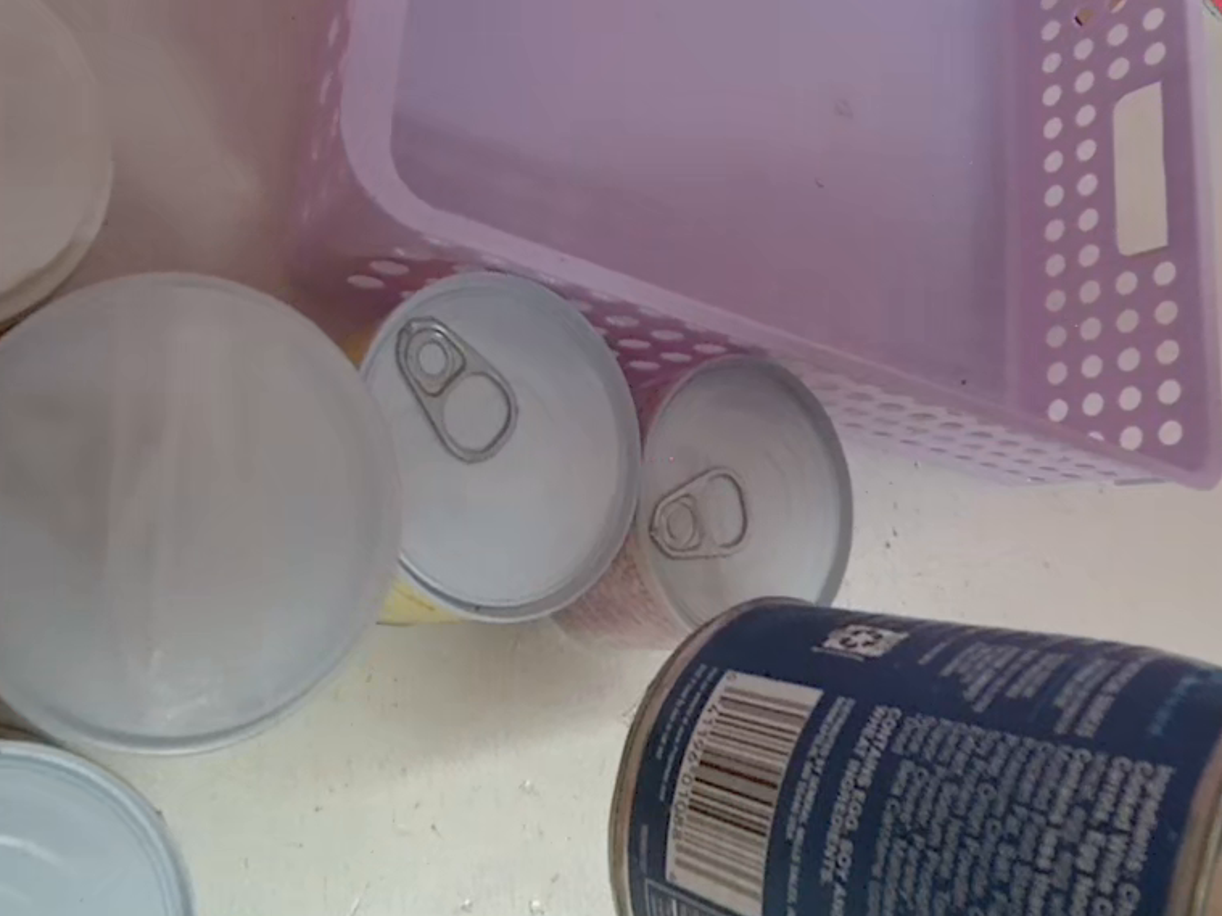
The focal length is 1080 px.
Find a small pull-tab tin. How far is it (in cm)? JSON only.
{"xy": [456, 387], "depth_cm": 24.2}
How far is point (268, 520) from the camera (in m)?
0.187
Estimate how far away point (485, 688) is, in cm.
29.9
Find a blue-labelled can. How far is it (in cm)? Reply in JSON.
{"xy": [939, 829], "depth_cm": 15.5}
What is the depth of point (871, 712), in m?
0.173
